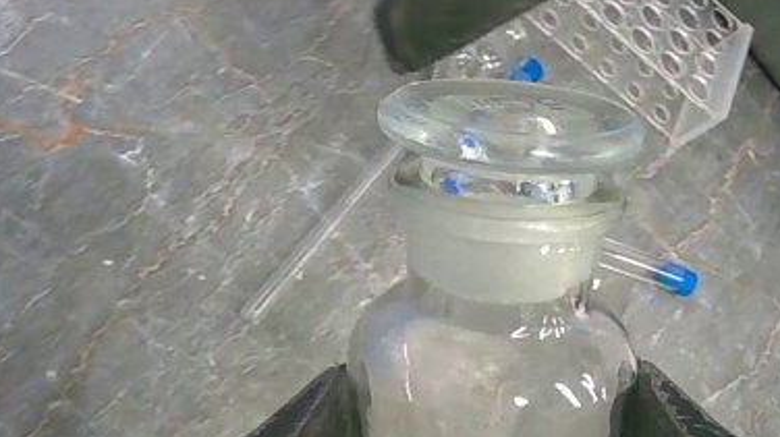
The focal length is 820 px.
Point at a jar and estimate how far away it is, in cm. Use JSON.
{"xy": [492, 373], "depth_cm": 11.2}
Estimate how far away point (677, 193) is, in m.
0.42
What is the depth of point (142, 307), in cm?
26.0
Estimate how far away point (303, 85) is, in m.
0.32
